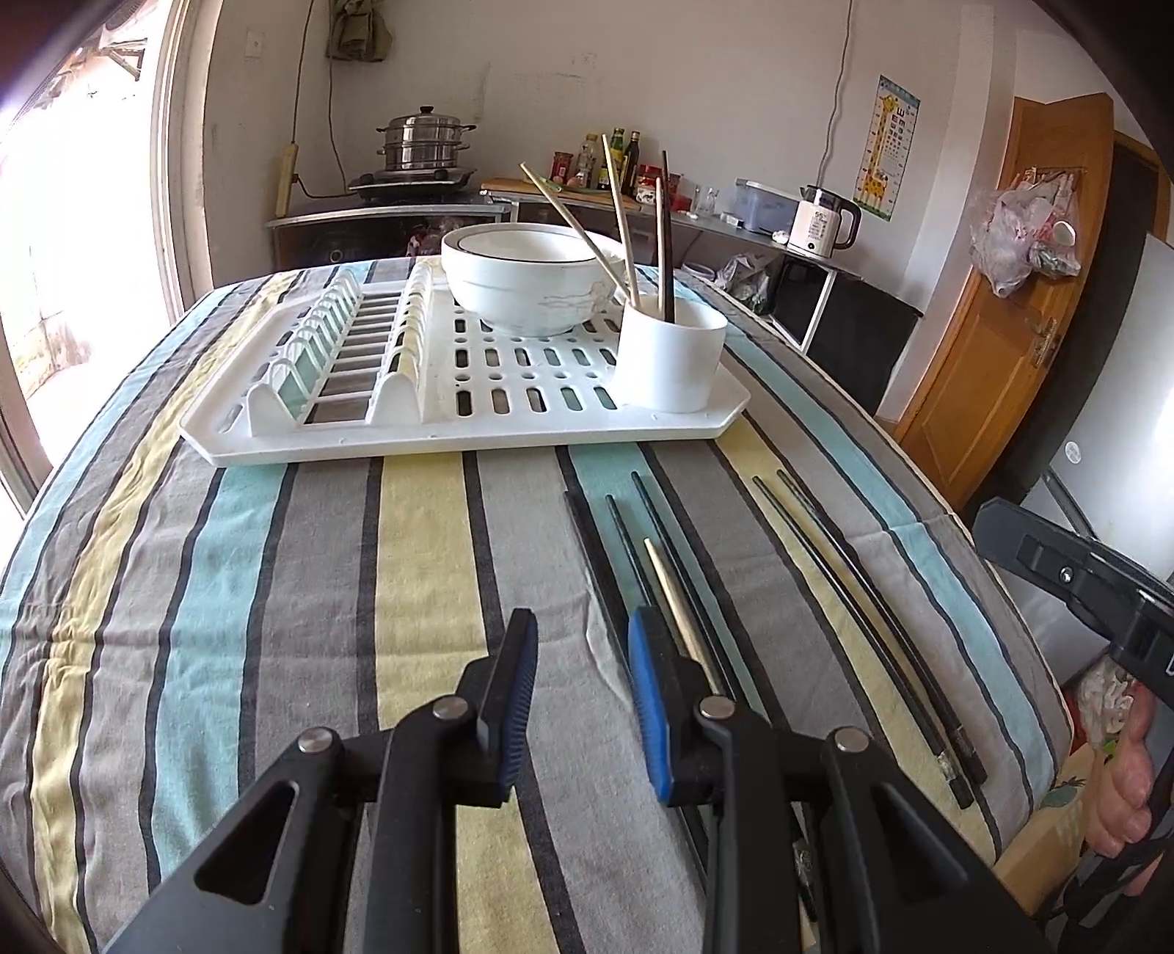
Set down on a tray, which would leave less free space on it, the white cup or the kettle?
the kettle
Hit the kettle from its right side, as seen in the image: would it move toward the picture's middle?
yes
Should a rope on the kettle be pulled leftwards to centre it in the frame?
yes
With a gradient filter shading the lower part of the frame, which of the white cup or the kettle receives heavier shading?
the white cup
